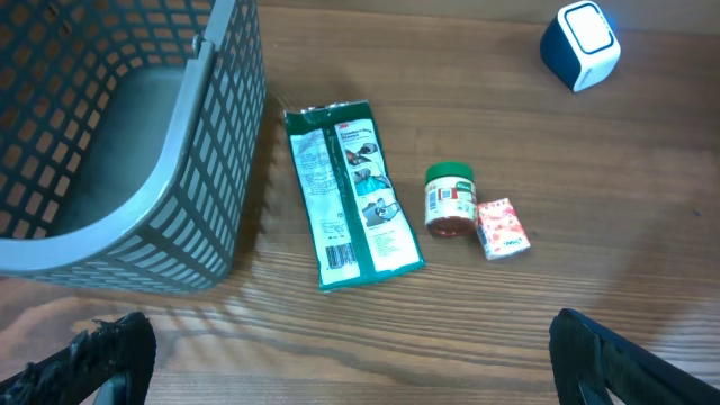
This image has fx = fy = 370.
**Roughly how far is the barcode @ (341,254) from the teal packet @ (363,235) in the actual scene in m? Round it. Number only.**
0.04

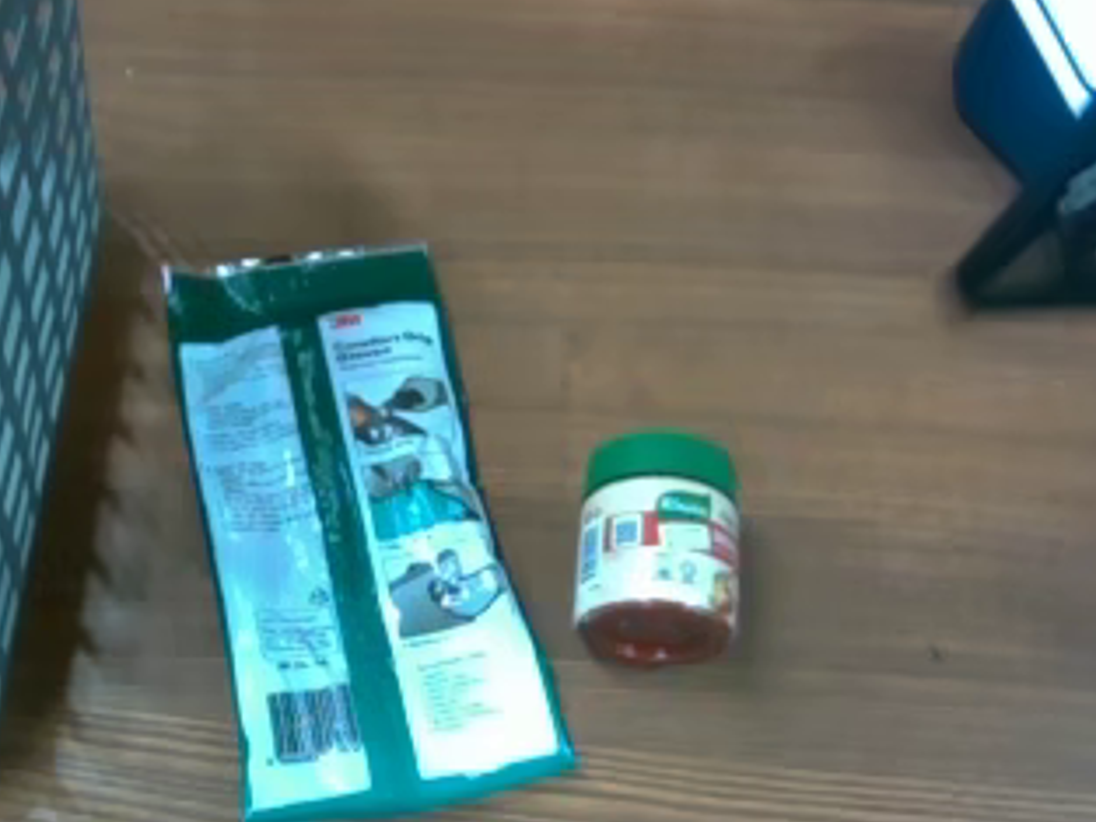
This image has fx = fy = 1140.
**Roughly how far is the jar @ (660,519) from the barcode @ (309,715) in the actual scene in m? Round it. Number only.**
0.16

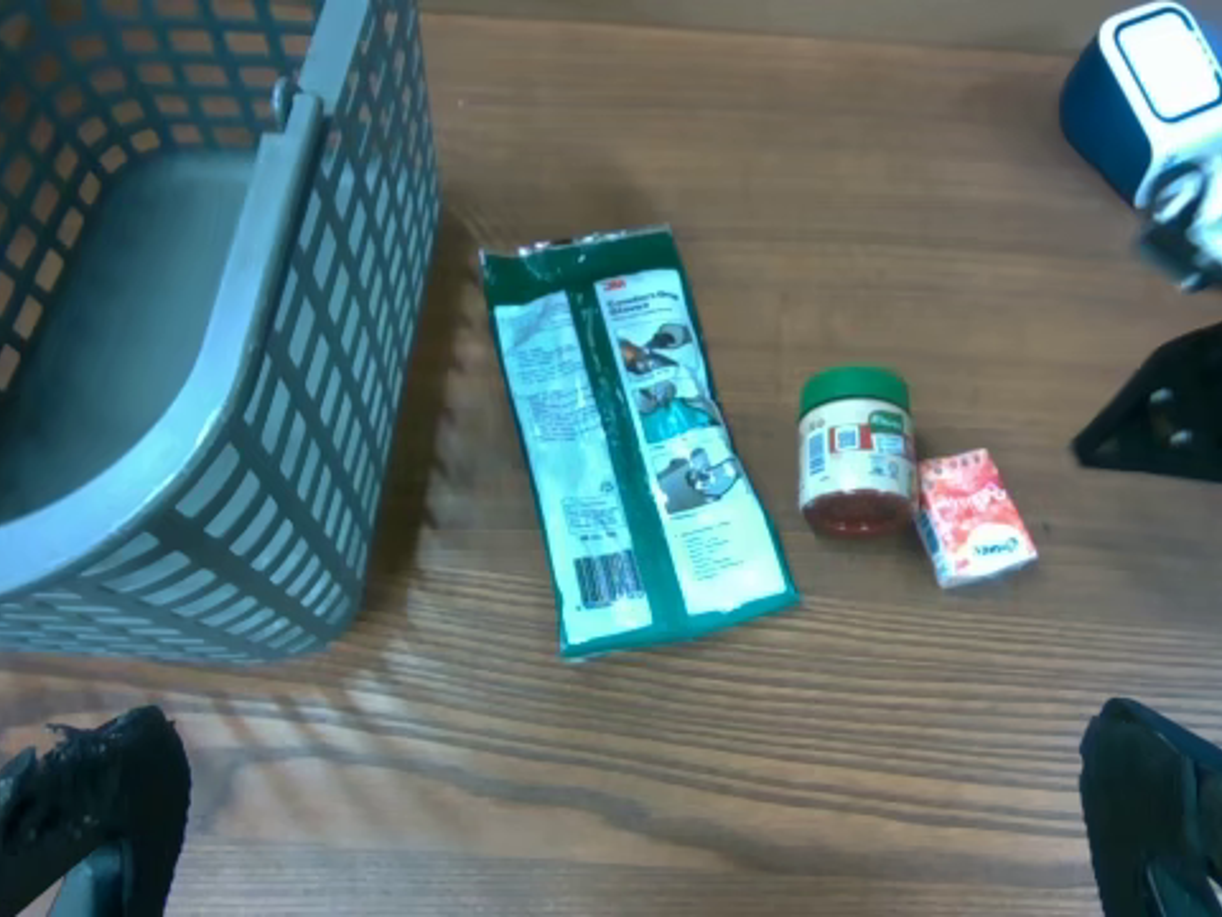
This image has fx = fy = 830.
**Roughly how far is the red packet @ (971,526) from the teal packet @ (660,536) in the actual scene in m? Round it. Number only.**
0.18

